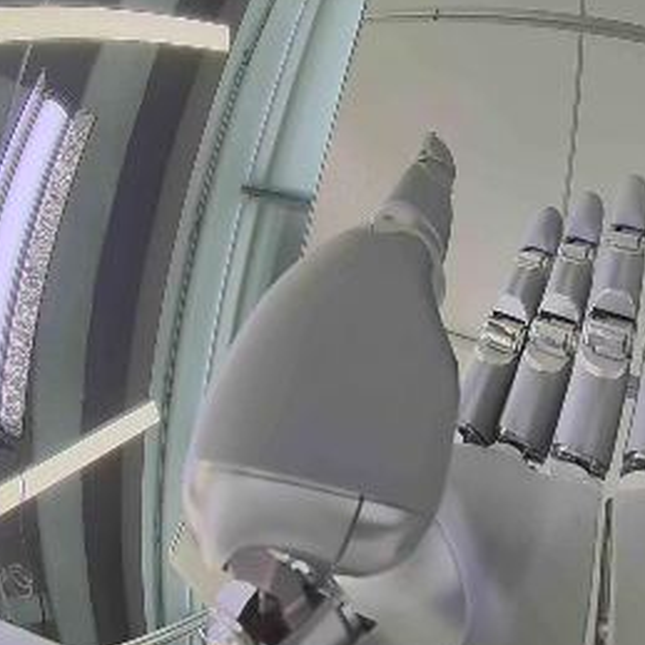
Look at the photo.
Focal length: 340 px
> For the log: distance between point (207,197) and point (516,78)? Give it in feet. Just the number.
5.7
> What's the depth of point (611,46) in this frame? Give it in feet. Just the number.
1.9
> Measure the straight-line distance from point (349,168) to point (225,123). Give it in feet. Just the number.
3.7
